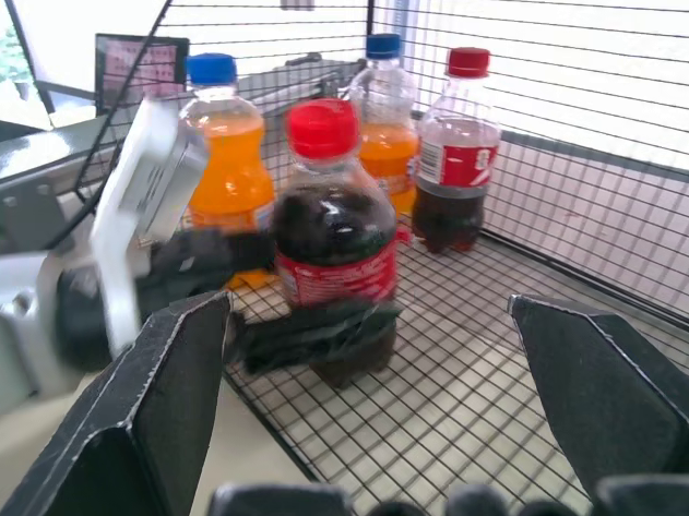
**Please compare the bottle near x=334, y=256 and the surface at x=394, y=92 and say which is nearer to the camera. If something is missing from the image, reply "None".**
That's the bottle near x=334, y=256.

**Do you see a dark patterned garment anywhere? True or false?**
False

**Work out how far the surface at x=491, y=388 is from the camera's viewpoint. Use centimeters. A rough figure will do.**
Somewhere near 26 cm.

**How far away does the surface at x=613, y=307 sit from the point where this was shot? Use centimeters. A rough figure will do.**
Roughly 32 cm.

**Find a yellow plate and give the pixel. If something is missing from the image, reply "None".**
None

